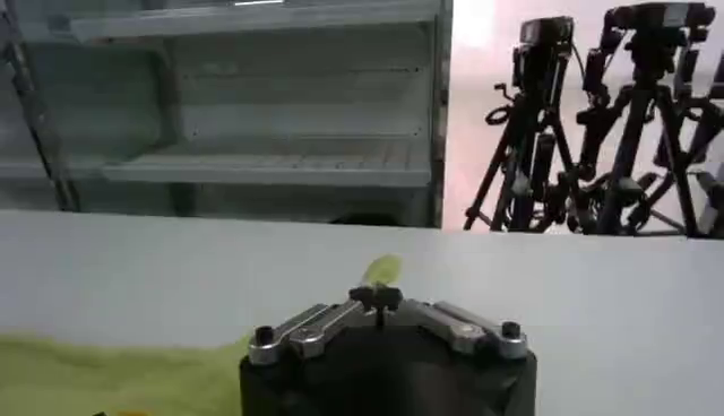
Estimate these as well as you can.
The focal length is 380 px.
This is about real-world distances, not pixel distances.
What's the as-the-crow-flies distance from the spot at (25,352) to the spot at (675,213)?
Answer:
146.9 cm
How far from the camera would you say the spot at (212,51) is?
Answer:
123.6 cm
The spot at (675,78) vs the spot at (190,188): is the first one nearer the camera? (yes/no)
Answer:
Yes
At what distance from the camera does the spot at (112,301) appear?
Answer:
35.0 cm
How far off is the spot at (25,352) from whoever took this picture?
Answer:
28.7 cm
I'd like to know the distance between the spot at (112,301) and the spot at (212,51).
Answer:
111.8 cm
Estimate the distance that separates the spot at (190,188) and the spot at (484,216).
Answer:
107.9 cm
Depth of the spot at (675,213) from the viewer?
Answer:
112.3 cm
